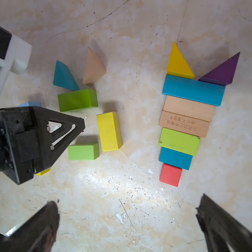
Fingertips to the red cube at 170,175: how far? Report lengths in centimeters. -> about 16.5 cm
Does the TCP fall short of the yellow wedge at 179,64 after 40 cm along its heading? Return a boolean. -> false
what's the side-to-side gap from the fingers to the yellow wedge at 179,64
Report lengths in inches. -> right 2.9 in
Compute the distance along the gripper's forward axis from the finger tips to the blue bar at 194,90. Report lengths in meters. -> about 0.165 m
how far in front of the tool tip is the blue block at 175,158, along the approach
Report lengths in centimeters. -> about 13.1 cm
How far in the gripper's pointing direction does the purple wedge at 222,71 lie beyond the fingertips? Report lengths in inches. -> about 6.2 in
